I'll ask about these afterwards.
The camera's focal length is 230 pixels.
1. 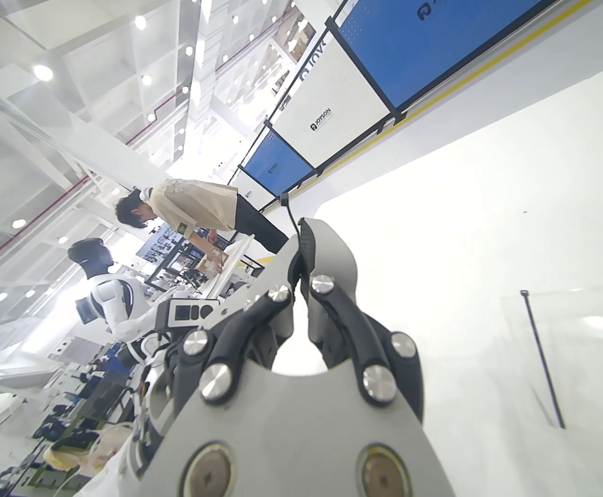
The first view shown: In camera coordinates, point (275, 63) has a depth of 5.0 m.
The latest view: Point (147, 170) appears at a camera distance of 3.5 m.
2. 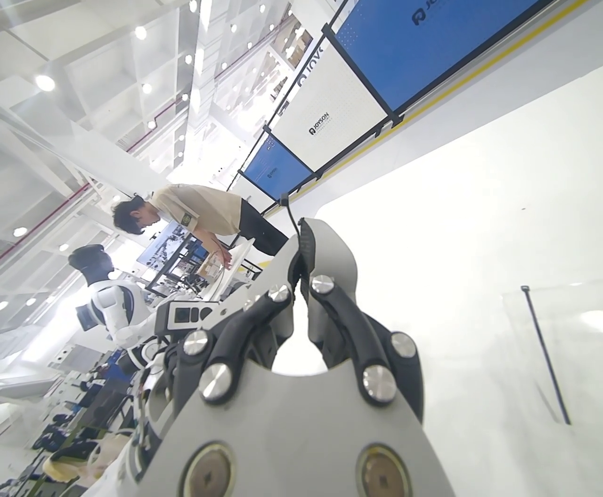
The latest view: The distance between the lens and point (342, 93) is 2.2 m.
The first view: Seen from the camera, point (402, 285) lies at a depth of 0.3 m.
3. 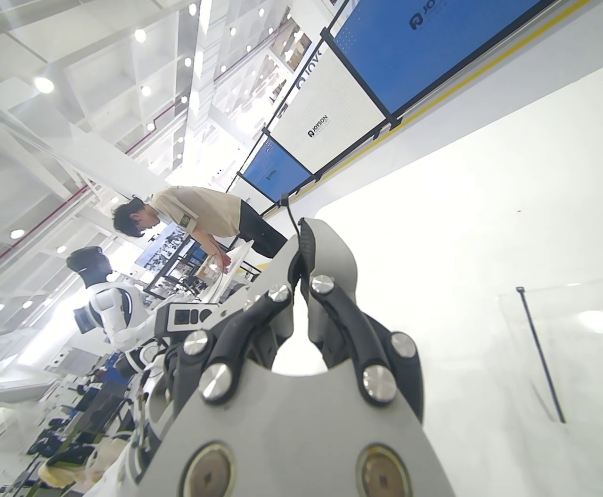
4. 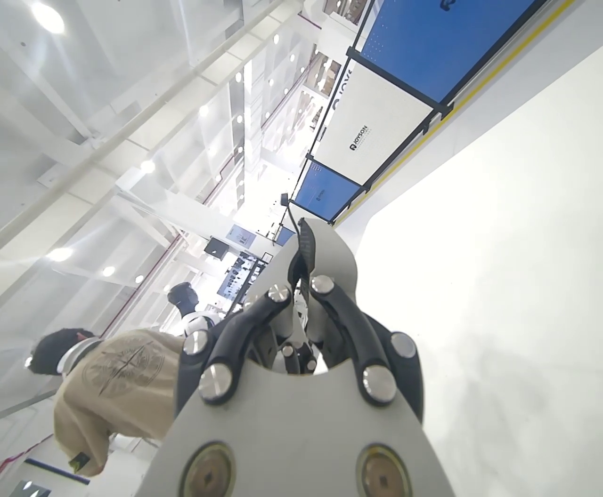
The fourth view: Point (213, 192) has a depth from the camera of 5.9 m.
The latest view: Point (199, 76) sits 4.1 m from the camera.
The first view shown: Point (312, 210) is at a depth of 2.6 m.
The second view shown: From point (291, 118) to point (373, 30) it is 1.2 m.
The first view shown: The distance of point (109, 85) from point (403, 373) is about 5.6 m.
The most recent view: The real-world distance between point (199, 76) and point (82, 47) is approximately 1.8 m.
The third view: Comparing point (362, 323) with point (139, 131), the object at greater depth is point (139, 131).
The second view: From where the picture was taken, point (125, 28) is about 3.0 m away.
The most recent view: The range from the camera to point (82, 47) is 2.6 m.
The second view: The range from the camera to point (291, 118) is 2.6 m.
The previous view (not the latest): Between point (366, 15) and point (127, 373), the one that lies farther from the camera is point (366, 15).
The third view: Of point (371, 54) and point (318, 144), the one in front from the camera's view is point (371, 54).
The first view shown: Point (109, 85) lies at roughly 3.6 m from the camera.
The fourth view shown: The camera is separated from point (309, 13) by 5.3 m.
